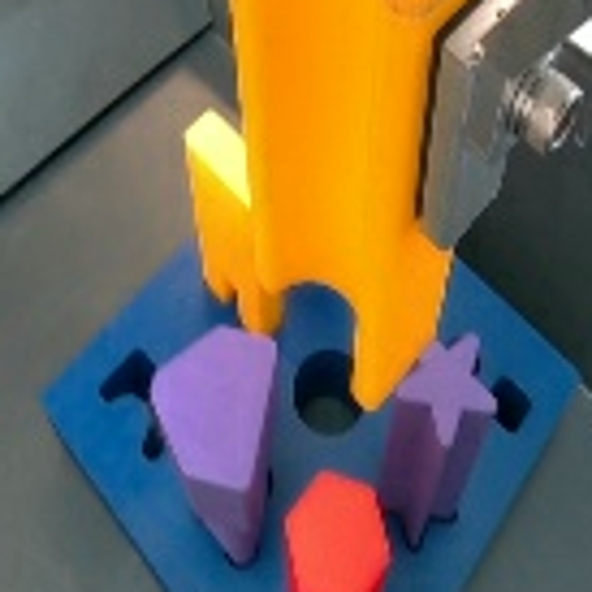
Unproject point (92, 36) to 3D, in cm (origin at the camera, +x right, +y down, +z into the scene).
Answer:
(-16.4, -15.8, 54.4)

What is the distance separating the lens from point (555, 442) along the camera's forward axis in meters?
0.439

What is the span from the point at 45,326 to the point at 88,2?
204 millimetres

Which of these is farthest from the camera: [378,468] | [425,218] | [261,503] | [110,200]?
[110,200]

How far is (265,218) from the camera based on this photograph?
0.178 metres

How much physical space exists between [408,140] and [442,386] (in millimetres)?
180

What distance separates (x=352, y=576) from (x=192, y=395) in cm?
8.6

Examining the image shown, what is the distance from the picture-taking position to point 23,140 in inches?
20.52

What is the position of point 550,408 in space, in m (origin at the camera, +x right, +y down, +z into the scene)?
(0.151, 0.050, 0.395)

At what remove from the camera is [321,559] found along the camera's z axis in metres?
0.261

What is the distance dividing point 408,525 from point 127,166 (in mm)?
311

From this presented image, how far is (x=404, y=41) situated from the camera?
0.355ft

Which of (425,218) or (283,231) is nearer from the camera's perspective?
(425,218)

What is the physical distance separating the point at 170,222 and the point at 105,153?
0.253 feet

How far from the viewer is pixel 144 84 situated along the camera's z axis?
0.570 metres

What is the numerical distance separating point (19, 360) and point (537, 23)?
434 millimetres

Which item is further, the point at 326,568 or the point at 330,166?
the point at 326,568

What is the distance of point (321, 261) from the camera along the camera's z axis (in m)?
0.190

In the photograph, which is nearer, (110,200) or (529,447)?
(529,447)

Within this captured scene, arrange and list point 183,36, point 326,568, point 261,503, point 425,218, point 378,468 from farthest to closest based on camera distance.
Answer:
1. point 183,36
2. point 378,468
3. point 261,503
4. point 326,568
5. point 425,218

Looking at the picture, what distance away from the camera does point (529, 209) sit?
0.441 m

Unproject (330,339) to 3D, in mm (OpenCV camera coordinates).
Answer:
(22, 19, 415)

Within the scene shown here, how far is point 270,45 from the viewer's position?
144 millimetres
